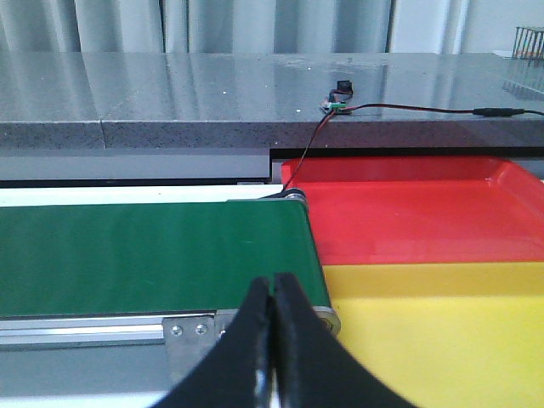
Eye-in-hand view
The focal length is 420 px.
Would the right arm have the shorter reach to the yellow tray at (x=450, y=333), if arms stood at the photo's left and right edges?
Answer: yes
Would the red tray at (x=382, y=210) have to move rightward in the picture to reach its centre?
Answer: no
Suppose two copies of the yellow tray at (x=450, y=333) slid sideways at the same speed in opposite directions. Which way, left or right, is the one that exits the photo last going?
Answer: left
